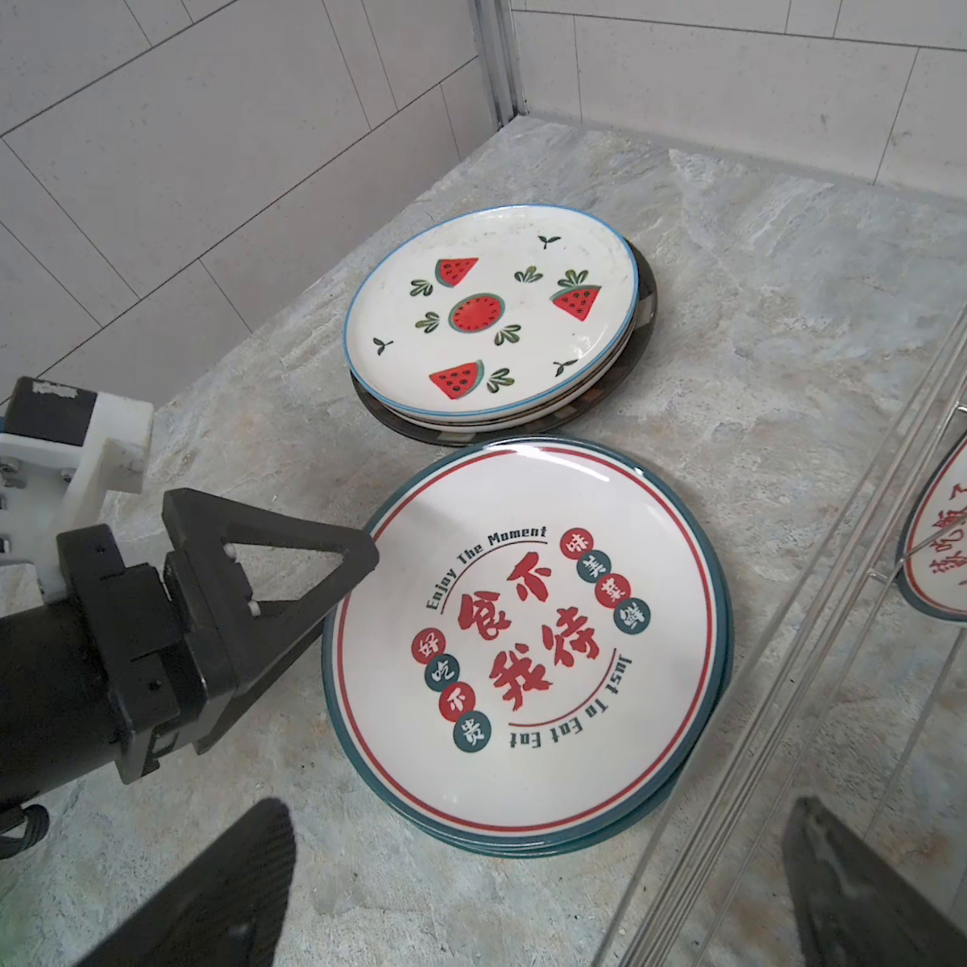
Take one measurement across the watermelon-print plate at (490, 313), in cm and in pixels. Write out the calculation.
Physical span: about 20.5 cm
Edges: (346, 352), (637, 275)
Span in pixels = sqrt((637 - 346)^2 + (352 - 275)^2) = 301 px
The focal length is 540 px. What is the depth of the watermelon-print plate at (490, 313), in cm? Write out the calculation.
Distance = focal length * physical span / span in pixels = 540 * 20.5 / 301 = 36.8 cm
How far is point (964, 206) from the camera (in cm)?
40.1
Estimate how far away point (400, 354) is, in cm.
37.7
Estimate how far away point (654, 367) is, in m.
0.371
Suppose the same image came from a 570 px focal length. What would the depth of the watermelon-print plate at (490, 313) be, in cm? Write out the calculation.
Distance = focal length * physical span / span in pixels = 570 * 20.5 / 301 = 38.8 cm
